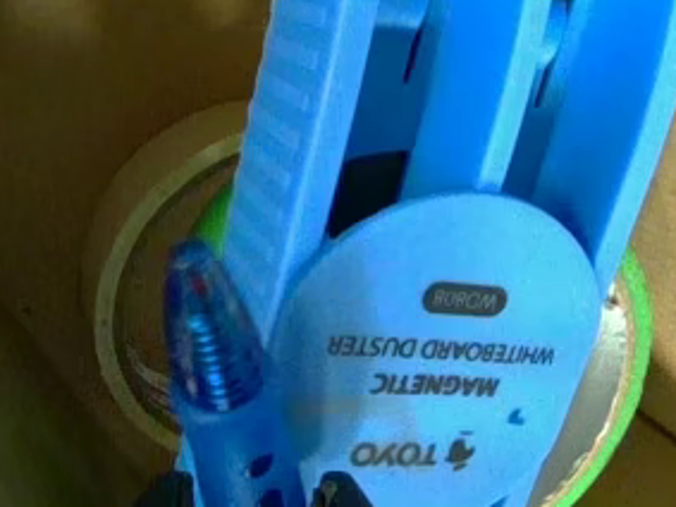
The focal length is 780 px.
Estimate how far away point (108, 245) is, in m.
0.163
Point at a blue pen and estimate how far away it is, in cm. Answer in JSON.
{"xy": [228, 402], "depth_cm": 8.3}
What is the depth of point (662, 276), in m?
0.165
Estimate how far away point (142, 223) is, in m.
0.159
